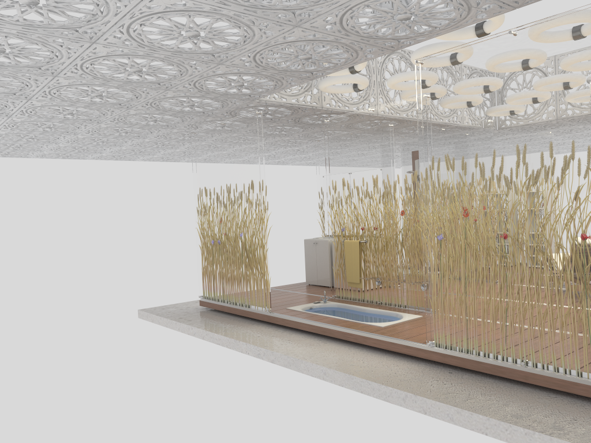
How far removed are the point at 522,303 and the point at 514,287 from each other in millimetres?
128

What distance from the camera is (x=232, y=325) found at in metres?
6.74

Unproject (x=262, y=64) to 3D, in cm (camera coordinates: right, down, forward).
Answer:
(-33, -159, 520)

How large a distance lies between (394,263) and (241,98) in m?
2.91

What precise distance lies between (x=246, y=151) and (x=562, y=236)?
4163mm

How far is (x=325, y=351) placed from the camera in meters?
5.27

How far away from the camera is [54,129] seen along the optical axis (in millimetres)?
8302

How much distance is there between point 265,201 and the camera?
6.63 metres

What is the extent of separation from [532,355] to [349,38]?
9.91 ft

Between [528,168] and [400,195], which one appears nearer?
[528,168]

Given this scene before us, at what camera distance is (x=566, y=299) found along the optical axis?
145 inches

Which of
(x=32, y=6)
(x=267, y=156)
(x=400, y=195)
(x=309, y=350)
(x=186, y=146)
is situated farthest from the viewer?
(x=267, y=156)

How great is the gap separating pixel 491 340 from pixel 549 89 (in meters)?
1.99

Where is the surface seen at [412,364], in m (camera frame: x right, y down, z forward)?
(1.08, 1.32, 4.69)

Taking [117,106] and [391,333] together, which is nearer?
[391,333]

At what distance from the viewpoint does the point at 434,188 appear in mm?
4519

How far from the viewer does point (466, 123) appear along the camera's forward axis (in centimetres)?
425

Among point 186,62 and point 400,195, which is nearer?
point 186,62

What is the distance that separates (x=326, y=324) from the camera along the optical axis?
5.80m

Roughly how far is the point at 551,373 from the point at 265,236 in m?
3.77

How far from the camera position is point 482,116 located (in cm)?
413

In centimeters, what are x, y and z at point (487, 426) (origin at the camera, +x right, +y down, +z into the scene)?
(130, 139, 348)

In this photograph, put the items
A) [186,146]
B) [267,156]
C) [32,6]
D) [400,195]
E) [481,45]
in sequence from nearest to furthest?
[32,6] → [481,45] → [400,195] → [186,146] → [267,156]
